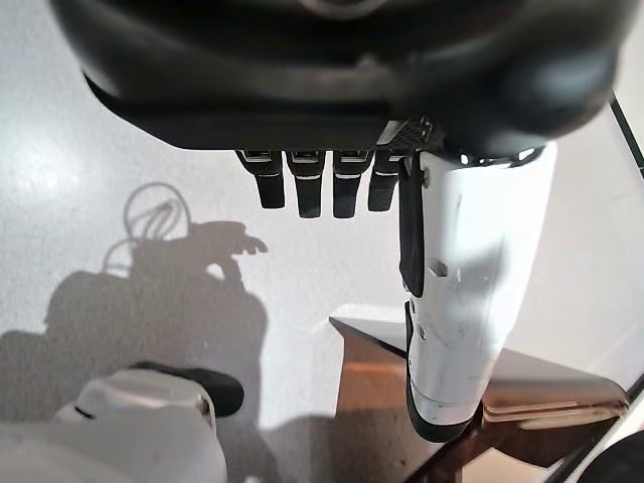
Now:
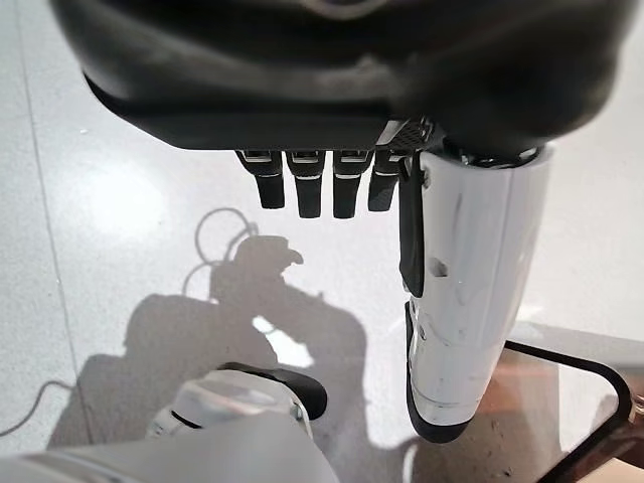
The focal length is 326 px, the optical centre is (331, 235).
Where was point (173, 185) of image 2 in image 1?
[96, 170]
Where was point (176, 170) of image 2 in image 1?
[101, 154]
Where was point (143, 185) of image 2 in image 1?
[61, 167]
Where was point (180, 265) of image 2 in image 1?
[98, 256]
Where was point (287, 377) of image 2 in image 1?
[203, 377]
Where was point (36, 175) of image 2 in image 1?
out of view
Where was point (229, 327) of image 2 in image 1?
[148, 324]
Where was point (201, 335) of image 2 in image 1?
[116, 331]
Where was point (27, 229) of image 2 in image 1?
out of view
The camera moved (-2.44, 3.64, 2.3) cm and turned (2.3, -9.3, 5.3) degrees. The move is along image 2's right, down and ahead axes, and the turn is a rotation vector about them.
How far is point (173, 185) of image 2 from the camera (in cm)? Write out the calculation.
Same point in image 1: (96, 170)
Lens distortion: small
Corrected for the turn = (96, 170) rotated by (-2.3, 9.3, -5.3) degrees = (166, 206)
Disparity in y = 206 - 185 = 21 px
Pixels from centre = 206 - 235 = -29 px
Depth = (focal length × move down - pixels from centre × move ahead) / disparity = (326 × 3.64 - (-29) × 2.3) / 21 = (1186.64 - (-66.7)) / 21 = 1253.34 / 21 = 59.7 cm
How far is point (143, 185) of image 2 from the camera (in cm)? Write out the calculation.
Same point in image 1: (61, 167)
Lens distortion: small
Corrected for the turn = (61, 167) rotated by (-2.3, 9.3, -5.3) degrees = (138, 207)
Disparity in y = 207 - 185 = 22 px
Pixels from centre = 207 - 235 = -28 px
Depth = (focal length × move down - pixels from centre × move ahead) / disparity = (326 × 3.64 - (-28) × 2.3) / 22 = (1186.64 - (-64.4)) / 22 = 1251.04 / 22 = 56.9 cm
